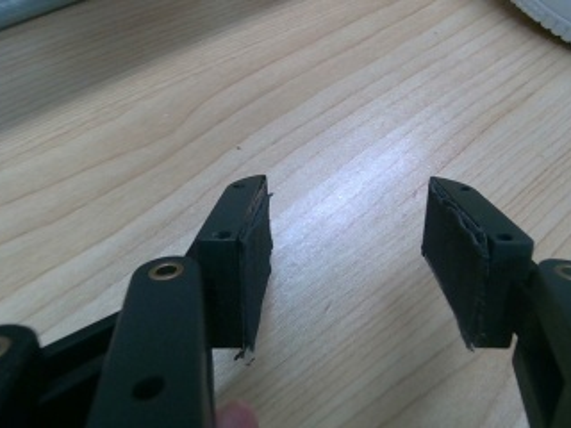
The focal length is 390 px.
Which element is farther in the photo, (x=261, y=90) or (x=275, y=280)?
(x=261, y=90)

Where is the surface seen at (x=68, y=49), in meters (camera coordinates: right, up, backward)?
(-0.081, 0.062, -0.154)

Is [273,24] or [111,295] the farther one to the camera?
[273,24]

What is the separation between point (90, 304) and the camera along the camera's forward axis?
115 millimetres

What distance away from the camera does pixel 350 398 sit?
10.4 centimetres

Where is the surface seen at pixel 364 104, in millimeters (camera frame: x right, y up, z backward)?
(31, 43, -148)

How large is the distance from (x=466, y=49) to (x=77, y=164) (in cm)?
16.1

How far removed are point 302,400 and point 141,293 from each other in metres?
0.059

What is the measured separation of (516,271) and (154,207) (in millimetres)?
104

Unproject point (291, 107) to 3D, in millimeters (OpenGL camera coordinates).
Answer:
(3, 40, -146)

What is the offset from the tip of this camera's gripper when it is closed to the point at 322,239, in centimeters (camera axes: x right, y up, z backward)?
(-0.3, -1.3, -1.7)

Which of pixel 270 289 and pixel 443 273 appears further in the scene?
pixel 270 289

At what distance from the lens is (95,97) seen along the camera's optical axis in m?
0.145

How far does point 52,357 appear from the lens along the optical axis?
0.066 m

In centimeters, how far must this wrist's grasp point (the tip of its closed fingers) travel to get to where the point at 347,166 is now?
3.2

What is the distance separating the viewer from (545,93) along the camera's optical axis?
154mm

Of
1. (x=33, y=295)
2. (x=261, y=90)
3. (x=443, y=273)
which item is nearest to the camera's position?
(x=443, y=273)

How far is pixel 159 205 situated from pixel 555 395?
0.372 feet

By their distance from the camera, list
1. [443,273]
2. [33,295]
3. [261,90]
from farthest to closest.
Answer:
1. [261,90]
2. [33,295]
3. [443,273]

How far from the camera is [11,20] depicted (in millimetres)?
156

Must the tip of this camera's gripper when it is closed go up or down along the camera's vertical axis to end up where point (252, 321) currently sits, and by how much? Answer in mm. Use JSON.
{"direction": "down", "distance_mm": 28}

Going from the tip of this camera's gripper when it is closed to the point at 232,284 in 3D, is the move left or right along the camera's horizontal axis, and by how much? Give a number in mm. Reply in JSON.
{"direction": "left", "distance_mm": 25}

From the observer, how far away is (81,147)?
0.136 metres

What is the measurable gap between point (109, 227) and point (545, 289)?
117 mm

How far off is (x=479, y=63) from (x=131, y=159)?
145mm

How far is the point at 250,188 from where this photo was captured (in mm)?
96

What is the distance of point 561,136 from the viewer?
144mm
